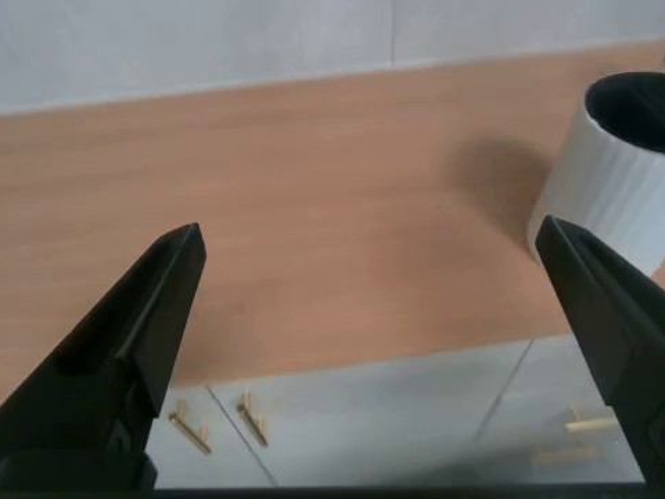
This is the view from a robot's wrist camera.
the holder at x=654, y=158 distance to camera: 37.7 cm
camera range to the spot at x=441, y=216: 61.2 cm
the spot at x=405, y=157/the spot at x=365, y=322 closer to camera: the spot at x=365, y=322
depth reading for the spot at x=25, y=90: 81.3 cm
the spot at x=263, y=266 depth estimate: 56.8 cm
